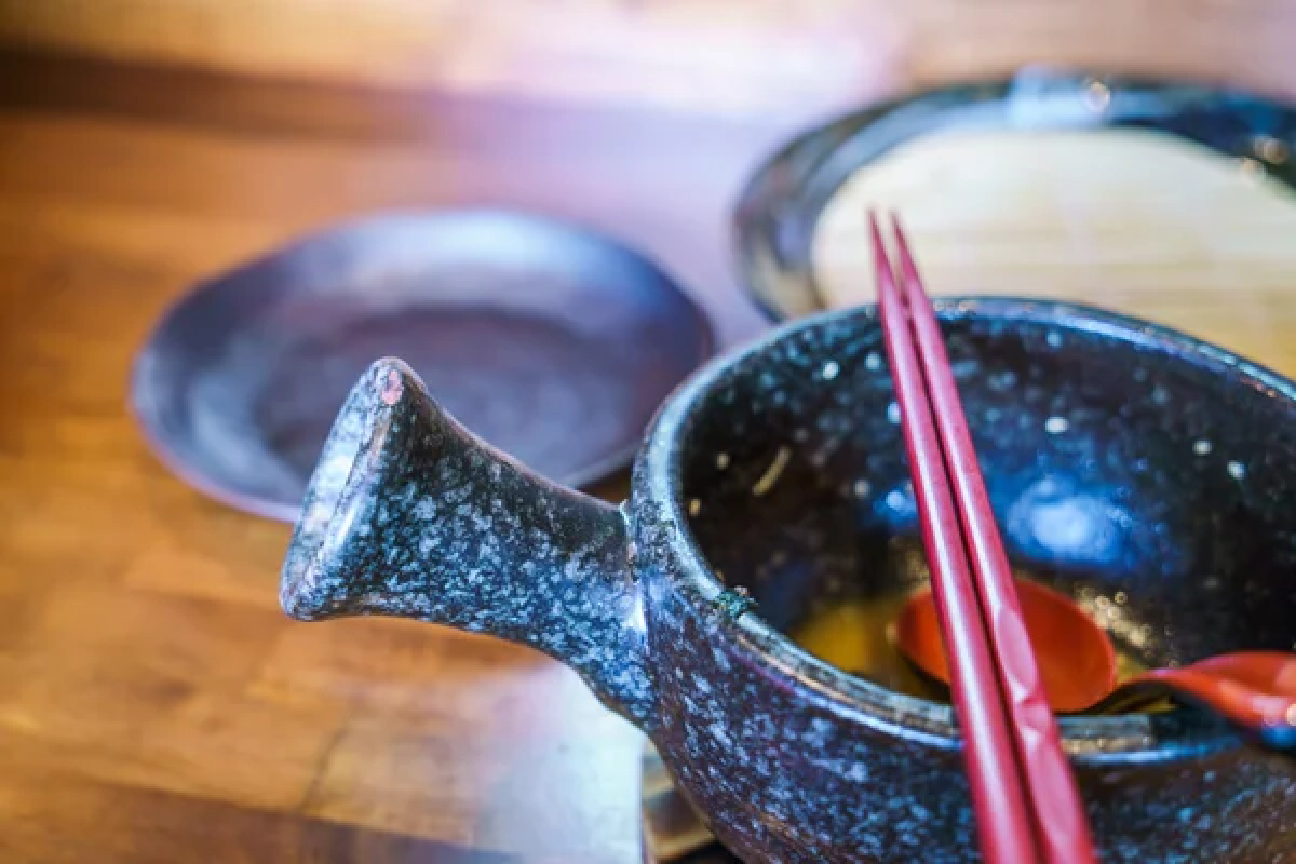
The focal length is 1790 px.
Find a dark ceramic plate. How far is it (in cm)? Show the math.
Position in the image: (435, 309)
Edges: (132, 383), (703, 318)
Size in the image = √((703 − 132)² + (383 − 318)²) = 575 px
True size ≈ 14.5 cm
Depth = focal length × true size ÷ size in the image = 1790 × 14.5 ÷ 575 = 45.1 cm
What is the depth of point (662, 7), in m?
0.573
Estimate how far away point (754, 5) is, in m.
0.568
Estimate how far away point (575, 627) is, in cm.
28.2
